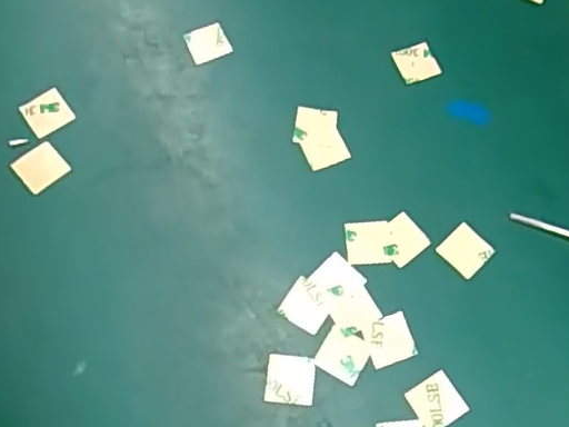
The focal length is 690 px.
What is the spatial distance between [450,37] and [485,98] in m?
0.03

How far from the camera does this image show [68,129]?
0.857 ft

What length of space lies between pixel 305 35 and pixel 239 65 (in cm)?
2.9

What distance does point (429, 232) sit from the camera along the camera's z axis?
0.24 meters

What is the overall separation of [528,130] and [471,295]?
7.2cm

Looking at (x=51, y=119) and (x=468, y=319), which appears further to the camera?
(x=51, y=119)

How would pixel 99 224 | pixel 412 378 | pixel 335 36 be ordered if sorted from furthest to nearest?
pixel 335 36 > pixel 99 224 > pixel 412 378

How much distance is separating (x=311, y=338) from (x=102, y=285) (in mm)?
74

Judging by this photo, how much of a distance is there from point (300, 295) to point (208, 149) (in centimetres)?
6.5

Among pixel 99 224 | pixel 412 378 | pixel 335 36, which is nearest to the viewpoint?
pixel 412 378

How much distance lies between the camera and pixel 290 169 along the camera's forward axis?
255 mm

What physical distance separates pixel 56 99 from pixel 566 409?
211 mm

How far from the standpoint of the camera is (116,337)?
0.23 m

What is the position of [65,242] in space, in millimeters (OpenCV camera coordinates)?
(-76, 10, 246)

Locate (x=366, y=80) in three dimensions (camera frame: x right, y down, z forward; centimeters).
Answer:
(3.2, -5.1, 26.8)

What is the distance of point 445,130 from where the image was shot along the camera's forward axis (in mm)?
260

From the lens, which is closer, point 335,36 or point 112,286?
point 112,286

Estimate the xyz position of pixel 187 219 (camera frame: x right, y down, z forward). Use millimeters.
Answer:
(-34, 2, 249)

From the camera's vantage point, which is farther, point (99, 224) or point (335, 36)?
point (335, 36)

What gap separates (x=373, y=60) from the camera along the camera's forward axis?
0.886 feet

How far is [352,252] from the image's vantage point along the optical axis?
0.24 meters

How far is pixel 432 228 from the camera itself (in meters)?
0.24

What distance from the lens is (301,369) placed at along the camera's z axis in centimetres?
22.6
